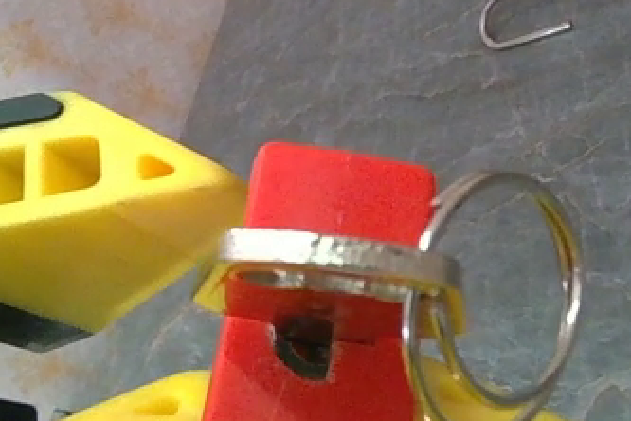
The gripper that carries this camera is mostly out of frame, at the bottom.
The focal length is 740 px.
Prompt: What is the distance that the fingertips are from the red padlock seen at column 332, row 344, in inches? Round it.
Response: 1

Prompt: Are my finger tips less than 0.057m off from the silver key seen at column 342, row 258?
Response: Yes.

